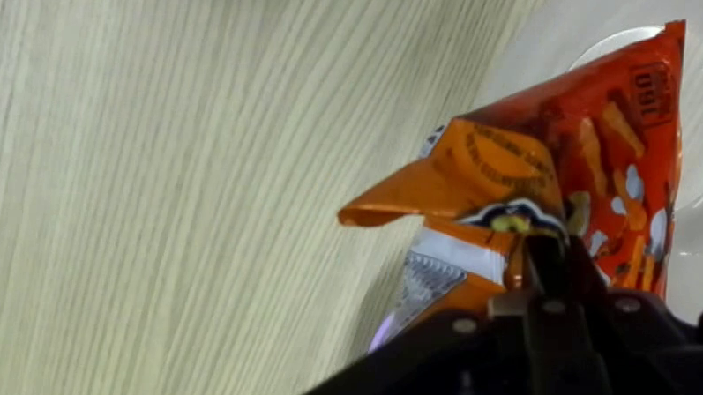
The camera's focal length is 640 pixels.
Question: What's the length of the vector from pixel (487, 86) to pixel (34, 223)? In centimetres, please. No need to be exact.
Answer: 25

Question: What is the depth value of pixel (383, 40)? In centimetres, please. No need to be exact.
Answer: 32

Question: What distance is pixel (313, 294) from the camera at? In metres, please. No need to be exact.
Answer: 0.37

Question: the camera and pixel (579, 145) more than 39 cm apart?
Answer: No.

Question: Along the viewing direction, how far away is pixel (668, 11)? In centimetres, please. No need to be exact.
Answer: 30

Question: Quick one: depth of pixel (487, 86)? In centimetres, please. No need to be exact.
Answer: 32

